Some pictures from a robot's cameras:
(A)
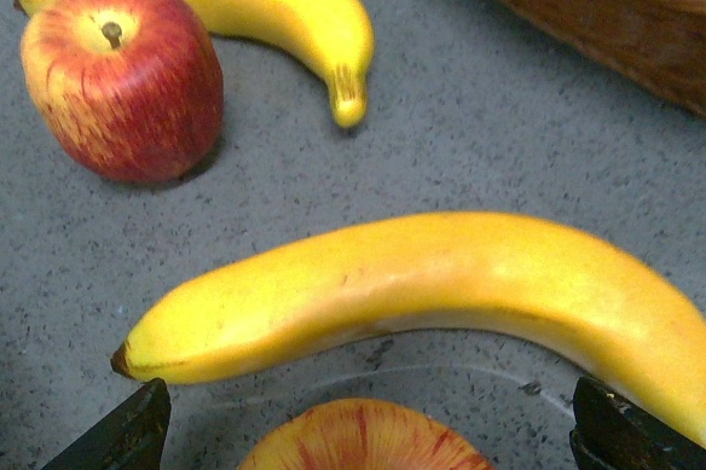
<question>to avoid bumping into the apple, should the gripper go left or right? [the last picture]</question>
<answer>Right</answer>
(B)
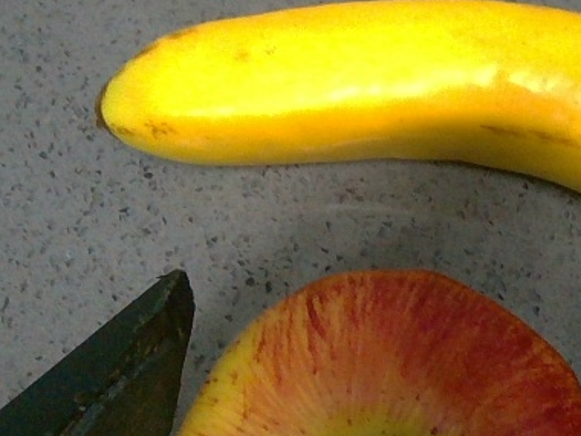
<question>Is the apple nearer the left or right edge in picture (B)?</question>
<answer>Right</answer>
